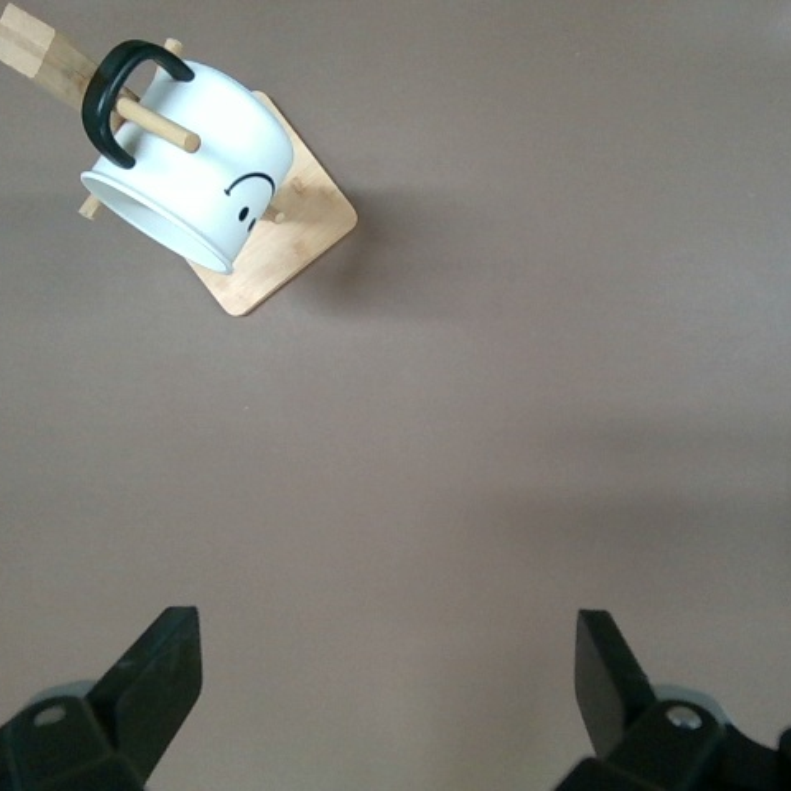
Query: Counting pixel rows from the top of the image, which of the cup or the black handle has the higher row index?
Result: The cup
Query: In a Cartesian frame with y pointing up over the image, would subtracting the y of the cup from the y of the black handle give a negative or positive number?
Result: Positive
